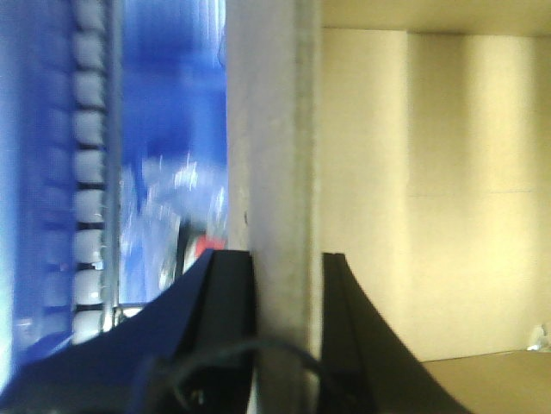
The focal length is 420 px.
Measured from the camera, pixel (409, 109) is 33.7 cm away.
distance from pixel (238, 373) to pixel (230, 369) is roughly 0.2 cm
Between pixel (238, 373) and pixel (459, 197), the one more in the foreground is pixel (238, 373).
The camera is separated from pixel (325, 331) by 8.1 cm.
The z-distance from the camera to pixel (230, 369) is 7.5 cm.
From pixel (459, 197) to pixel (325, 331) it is 29.6 cm.
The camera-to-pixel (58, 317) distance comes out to 34.2 cm.
